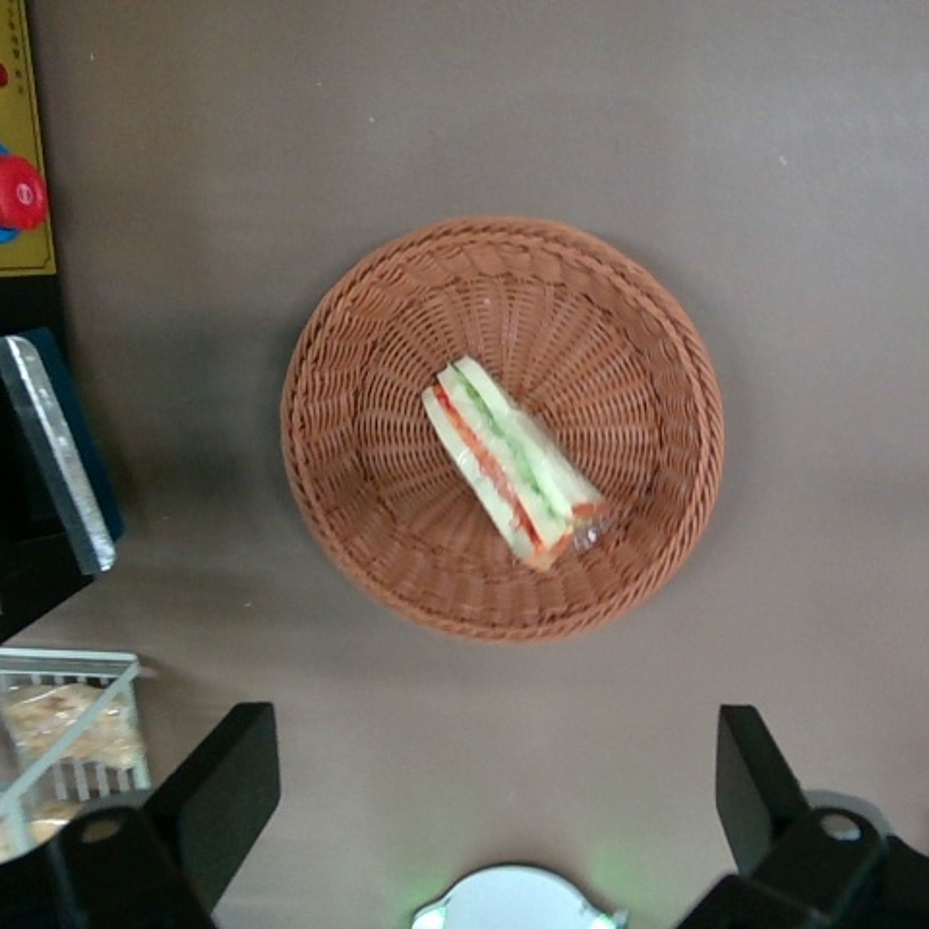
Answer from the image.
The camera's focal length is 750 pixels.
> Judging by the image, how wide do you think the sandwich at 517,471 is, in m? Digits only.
0.057
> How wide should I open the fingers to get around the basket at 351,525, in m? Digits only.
0.290
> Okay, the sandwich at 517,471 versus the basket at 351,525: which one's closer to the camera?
sandwich
